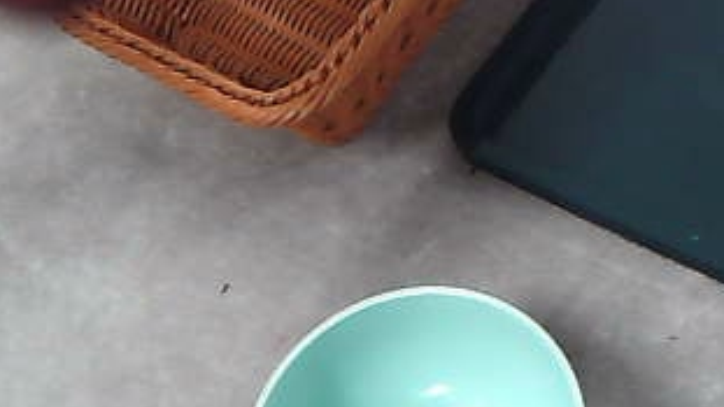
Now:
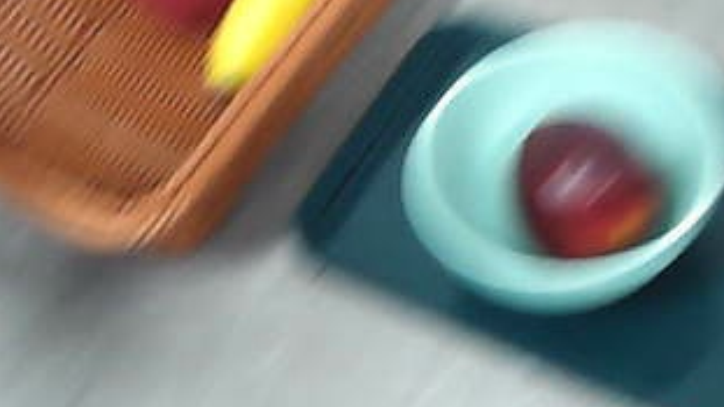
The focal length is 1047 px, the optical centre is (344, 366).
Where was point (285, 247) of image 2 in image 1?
[439, 142]
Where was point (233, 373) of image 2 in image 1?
[378, 273]
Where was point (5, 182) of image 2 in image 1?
[155, 67]
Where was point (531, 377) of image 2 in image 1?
[704, 287]
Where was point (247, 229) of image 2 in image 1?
[401, 122]
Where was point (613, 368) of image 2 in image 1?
out of view
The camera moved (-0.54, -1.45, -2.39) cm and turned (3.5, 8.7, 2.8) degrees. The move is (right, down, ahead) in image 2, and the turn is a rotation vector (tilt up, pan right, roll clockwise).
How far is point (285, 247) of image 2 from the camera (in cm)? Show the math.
Same point in image 1: (439, 142)
Lens distortion: small
With the camera's turn undone = (439, 142) rotated by (-3.5, -8.7, -2.8) degrees = (270, 208)
Parallax in y = 208 - 247 = -39 px
Pixels from centre = 208 - 366 = -158 px
Depth = (focal length · move down - pixels from centre · move ahead) / parallax = (1047 · (-1.45) - (-158) · (-2.39)) / (-39) = (-1518.15 - 377.62) / (-39) = -1895.77 / (-39) = 48.6 cm
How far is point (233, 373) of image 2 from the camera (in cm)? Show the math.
Same point in image 1: (378, 273)
Lens distortion: small
With the camera's turn undone = (378, 273) rotated by (-3.5, -8.7, -2.8) degrees = (216, 339)
Parallax in y = 339 - 373 = -34 px
Pixels from centre = 339 - 366 = -27 px
Depth = (focal length · move down - pixels from centre · move ahead) / parallax = (1047 · (-1.45) - (-27) · (-2.39)) / (-34) = (-1518.15 - 64.53) / (-34) = -1582.68 / (-34) = 46.5 cm
